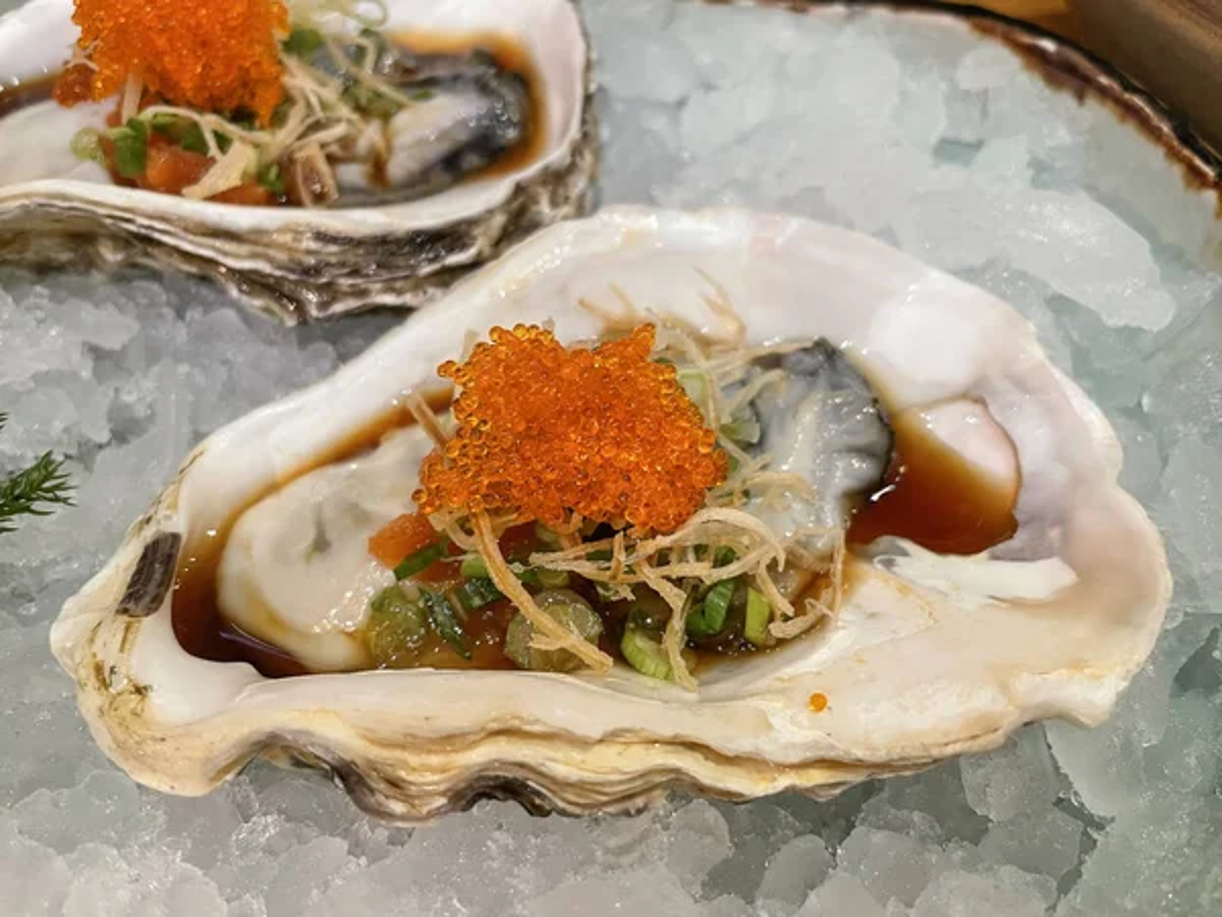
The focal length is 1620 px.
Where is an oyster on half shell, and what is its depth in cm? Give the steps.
Pixel: (622, 722)
Edges: (60, 657), (1135, 502)
Apparent size = sqrt((1135 - 60)^2 + (657 - 502)^2) = 1086 px
Real size: about 13.2 cm
Distance from the camera = focal length * real size / apparent size = 1620 * 13.2 / 1086 = 19.7 cm
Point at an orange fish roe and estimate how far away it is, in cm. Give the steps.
Pixel: (571, 435)
Edges: (461, 426), (721, 451)
Apparent size = sqrt((721 - 461)^2 + (451 - 426)^2) = 261 px
Real size: about 3.1 cm
Distance from the camera = focal length * real size / apparent size = 1620 * 3.1 / 261 = 19.2 cm
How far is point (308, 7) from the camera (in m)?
0.269
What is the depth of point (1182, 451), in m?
0.233
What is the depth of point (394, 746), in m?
0.184
